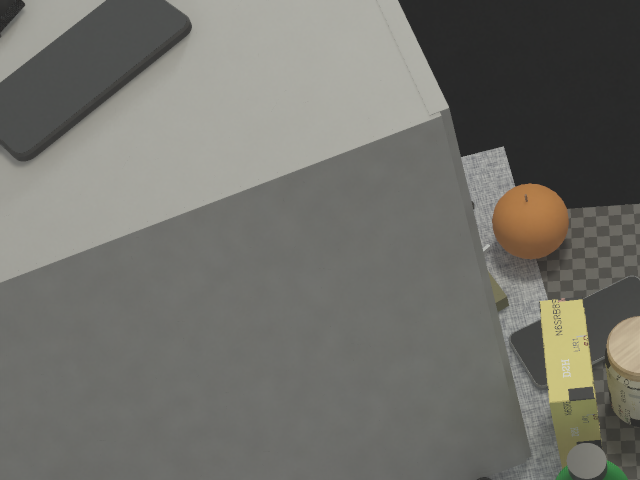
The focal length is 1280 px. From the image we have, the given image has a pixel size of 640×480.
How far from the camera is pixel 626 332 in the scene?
45.04 inches

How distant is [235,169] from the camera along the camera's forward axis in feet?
2.679

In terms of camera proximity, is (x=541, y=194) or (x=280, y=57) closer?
(x=280, y=57)

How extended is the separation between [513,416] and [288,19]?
44.0 centimetres

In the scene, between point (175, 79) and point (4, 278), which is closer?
point (4, 278)

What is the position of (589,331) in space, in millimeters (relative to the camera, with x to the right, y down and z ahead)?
(266, 90, 1260)

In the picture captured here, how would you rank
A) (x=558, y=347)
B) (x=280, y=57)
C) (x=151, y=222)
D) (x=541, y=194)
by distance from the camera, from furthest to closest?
(x=541, y=194) → (x=558, y=347) → (x=280, y=57) → (x=151, y=222)

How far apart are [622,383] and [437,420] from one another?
0.576ft

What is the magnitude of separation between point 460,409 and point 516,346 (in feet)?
0.638

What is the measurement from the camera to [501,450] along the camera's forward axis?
117.4cm

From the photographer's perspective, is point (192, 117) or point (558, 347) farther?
point (558, 347)

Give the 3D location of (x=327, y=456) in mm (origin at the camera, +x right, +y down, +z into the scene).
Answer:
(6, 185, 1094)

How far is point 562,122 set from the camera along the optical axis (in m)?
1.687

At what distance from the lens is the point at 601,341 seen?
1250 mm

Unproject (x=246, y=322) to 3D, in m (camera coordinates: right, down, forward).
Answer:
(-0.053, 0.059, 0.913)

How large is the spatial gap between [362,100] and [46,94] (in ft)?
0.741

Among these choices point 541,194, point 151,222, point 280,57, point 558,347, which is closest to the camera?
point 151,222

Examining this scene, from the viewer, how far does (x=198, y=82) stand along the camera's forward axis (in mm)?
869

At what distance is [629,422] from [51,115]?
62.7 centimetres

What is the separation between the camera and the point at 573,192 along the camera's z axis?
1810 millimetres

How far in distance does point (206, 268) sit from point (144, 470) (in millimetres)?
251

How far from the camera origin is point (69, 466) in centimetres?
99.5

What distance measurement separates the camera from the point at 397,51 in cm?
84.2
